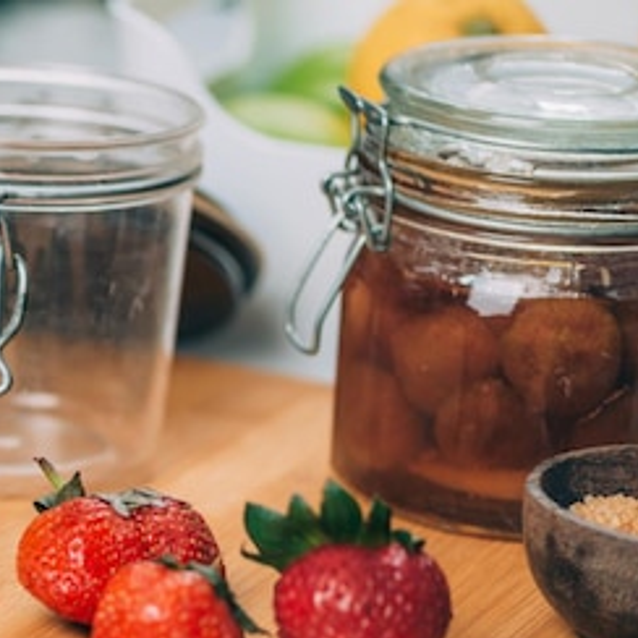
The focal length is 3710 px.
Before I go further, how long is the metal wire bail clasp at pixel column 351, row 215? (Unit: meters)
about 0.062 m
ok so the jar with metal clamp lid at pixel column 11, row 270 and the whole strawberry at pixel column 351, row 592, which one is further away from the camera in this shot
the jar with metal clamp lid
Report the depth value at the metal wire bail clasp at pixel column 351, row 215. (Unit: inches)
about 35.2 in
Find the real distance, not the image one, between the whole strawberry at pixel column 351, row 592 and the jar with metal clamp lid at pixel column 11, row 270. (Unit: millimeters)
about 188 mm
